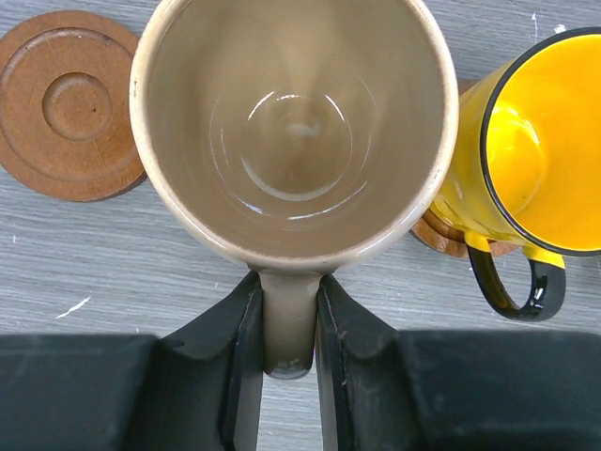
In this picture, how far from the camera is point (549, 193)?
approx. 0.208 m
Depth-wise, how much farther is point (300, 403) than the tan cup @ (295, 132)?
approx. 0.074 m
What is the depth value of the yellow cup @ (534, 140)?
approx. 0.218 m
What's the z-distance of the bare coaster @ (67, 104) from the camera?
approx. 0.218 m
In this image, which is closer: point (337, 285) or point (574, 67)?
point (337, 285)
